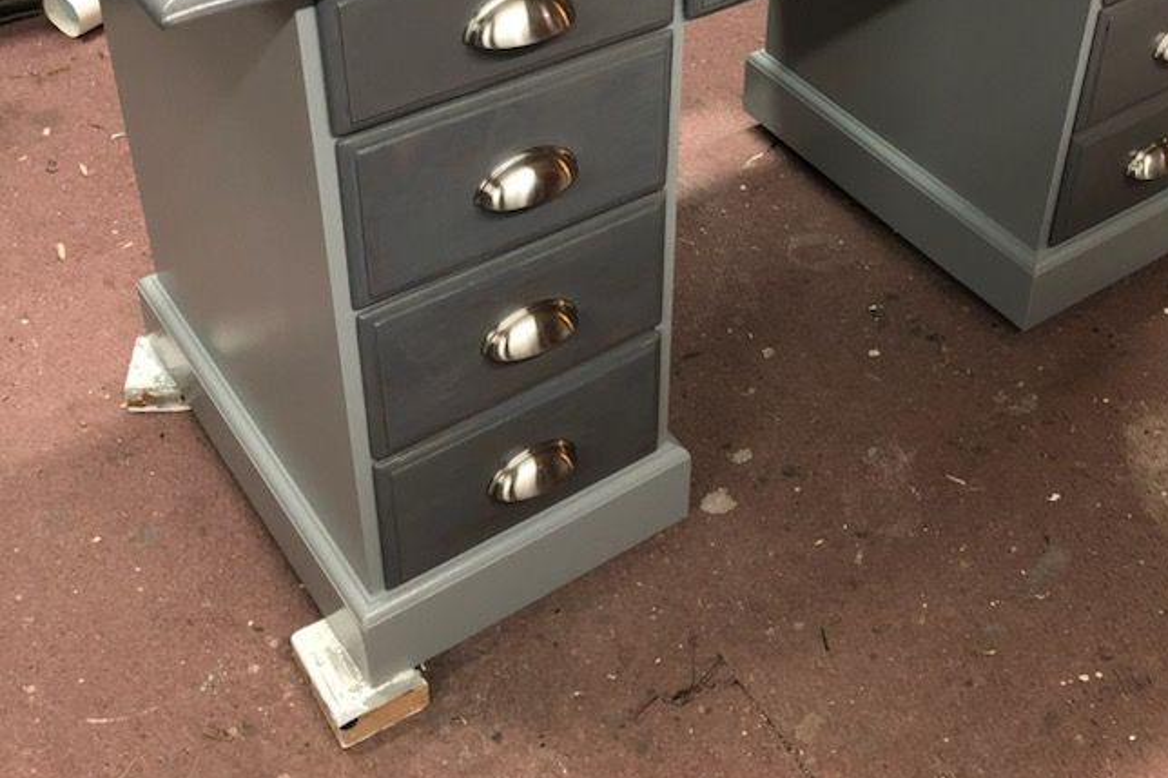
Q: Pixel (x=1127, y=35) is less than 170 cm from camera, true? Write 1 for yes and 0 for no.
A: 0
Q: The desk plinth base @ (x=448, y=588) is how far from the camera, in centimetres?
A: approximately 205.5 cm
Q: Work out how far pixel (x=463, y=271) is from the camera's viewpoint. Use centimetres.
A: approximately 190.8 cm
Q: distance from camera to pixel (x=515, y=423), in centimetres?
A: approximately 202.5 cm
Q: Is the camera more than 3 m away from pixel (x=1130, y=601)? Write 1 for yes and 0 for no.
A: 0
